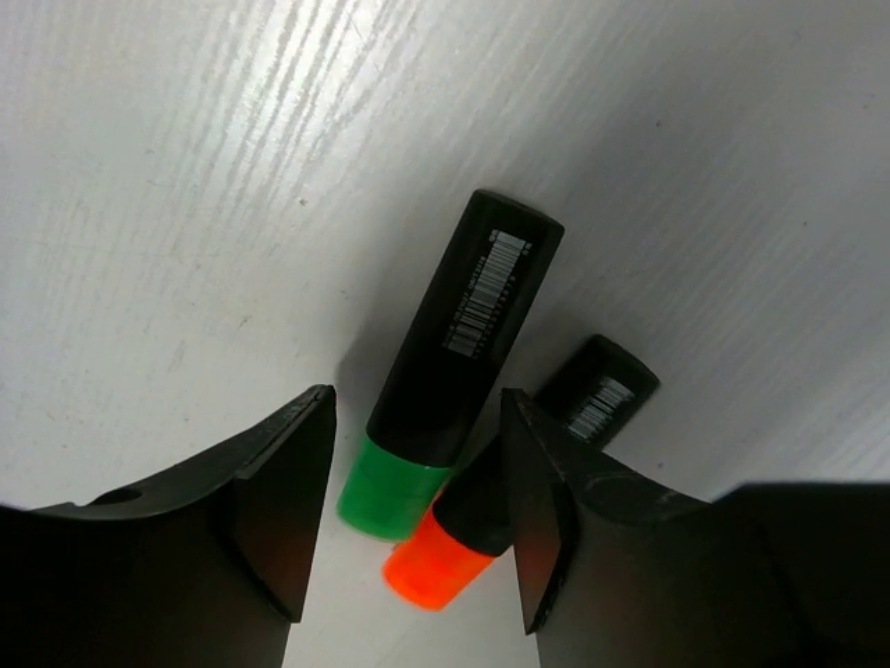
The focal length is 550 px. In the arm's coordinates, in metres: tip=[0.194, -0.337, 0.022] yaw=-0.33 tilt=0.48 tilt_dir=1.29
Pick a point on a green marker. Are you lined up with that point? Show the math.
Green marker: pixel (445, 369)
Spot straight below the gripper: (414, 400)
Gap right in the picture ≈ 0.009 m
Gap up in the picture ≈ 0.011 m
Picture right, in the arm's axes = (cos(yaw), sin(yaw)) = (cos(-0.33), sin(-0.33)) = (0.946, -0.324)
Picture up, in the arm's axes = (-sin(yaw), cos(yaw)) = (0.324, 0.946)
Move = gap right × picture right + gap up × picture up = 0.009 × (0.946, -0.324) + 0.011 × (0.324, 0.946) = (0.012, 0.007) m
Goal = tip + move = (0.194, -0.337) + (0.012, 0.007) = (0.206, -0.330) m
Length of the move = √(0.012² + 0.007²) = 0.014 m
Lined up (within 0.02 m)? 0.014 < 0.02, so yes
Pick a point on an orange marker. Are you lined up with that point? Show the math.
Orange marker: pixel (442, 561)
Spot straight below the gripper: (414, 400)
Gap right in the picture ≈ 0.008 m
Gap up in the picture ≈ -0.055 m
Picture right, in the arm's axes = (cos(yaw), sin(yaw)) = (cos(-0.33), sin(-0.33)) = (0.946, -0.324)
Picture up, in the arm's axes = (-sin(yaw), cos(yaw)) = (0.324, 0.946)
Move = gap right × picture right + gap up × picture up = 0.008 × (0.946, -0.324) + (-0.055) × (0.324, 0.946) = (-0.010, -0.055) m
Goal = tip + move = (0.194, -0.337) + (-0.010, -0.055) = (0.184, -0.392) m
Length of the move = √((-0.010)² + (-0.055)²) = 0.056 m
Lined up (within 0.02 m)? 0.056 ≥ 0.02, so no
